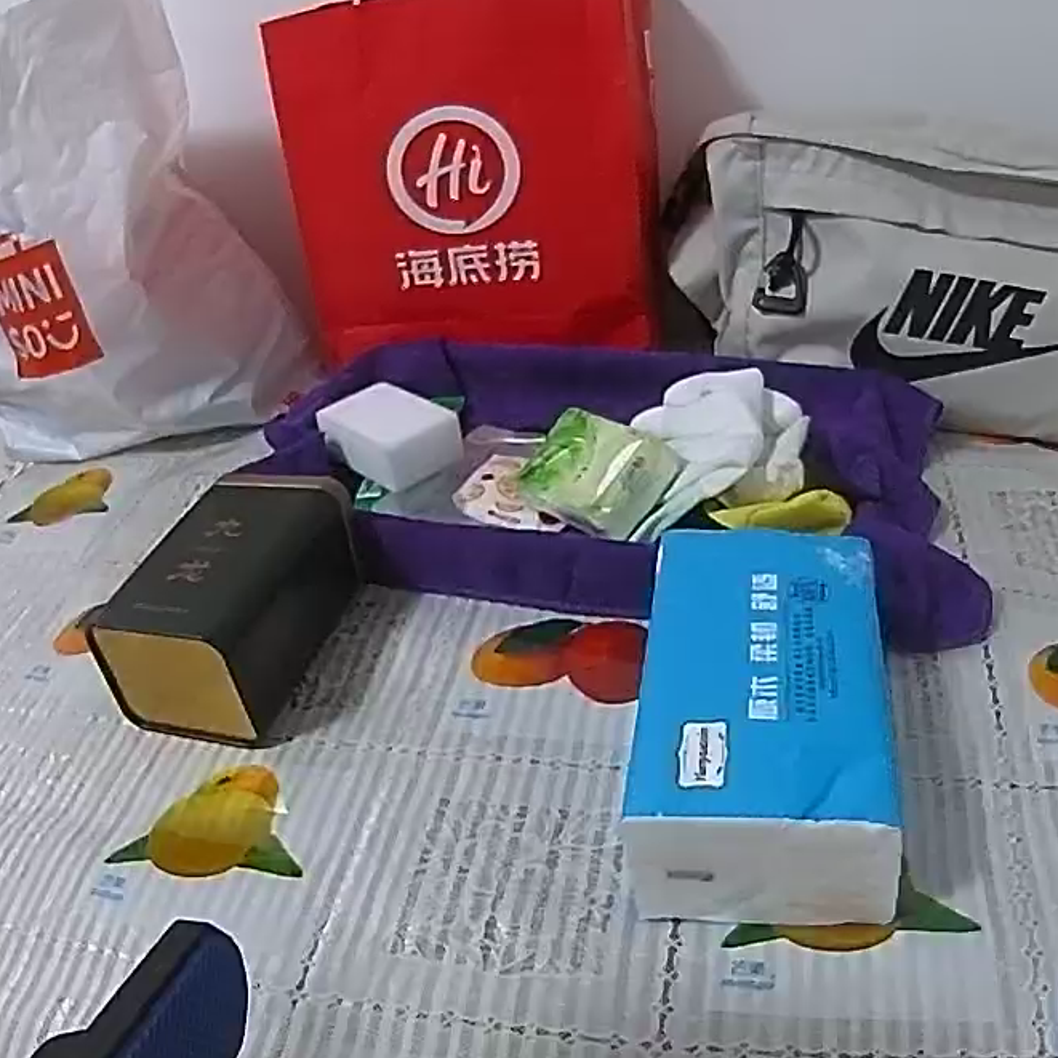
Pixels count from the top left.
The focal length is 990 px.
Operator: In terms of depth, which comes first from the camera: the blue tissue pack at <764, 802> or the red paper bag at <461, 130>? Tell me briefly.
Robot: Closer: the blue tissue pack
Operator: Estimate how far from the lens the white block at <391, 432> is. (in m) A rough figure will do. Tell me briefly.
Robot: About 0.52 meters from the camera.
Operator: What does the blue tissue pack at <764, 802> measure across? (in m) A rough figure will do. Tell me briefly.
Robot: Maybe 0.08 meters.
